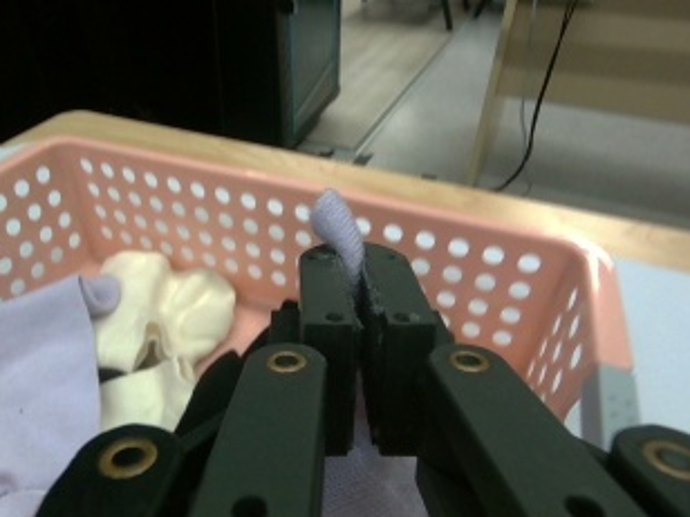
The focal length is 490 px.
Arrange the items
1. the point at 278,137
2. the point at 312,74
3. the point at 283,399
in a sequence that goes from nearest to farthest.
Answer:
the point at 283,399, the point at 278,137, the point at 312,74

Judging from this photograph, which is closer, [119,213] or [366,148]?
[119,213]

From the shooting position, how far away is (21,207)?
0.250 metres

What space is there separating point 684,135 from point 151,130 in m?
2.204

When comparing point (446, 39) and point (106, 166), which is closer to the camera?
point (106, 166)

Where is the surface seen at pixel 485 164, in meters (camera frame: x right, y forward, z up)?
(0.505, 1.806, 0.341)

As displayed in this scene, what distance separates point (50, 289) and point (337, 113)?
2.019 metres

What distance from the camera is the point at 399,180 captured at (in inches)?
16.55

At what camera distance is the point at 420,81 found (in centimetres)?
239.8

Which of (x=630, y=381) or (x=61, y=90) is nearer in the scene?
(x=630, y=381)

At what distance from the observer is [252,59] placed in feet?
4.573

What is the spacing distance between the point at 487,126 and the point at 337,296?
149.9cm

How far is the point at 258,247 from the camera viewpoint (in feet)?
0.850

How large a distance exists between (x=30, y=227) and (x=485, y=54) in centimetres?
282.1

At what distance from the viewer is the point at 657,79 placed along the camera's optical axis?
1.244 m

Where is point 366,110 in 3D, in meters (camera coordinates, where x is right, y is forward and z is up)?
(0.091, 2.144, 0.646)

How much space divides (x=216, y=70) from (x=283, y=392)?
1409mm

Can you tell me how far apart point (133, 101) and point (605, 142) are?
175.7cm

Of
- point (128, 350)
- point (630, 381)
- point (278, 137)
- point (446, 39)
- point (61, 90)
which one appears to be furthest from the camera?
point (446, 39)

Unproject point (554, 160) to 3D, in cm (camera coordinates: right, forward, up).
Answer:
(78.2, 188.2, 37.0)

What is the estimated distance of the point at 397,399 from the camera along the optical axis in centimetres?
8.1

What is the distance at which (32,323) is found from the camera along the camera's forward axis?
22.0 centimetres

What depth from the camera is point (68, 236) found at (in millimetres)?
282
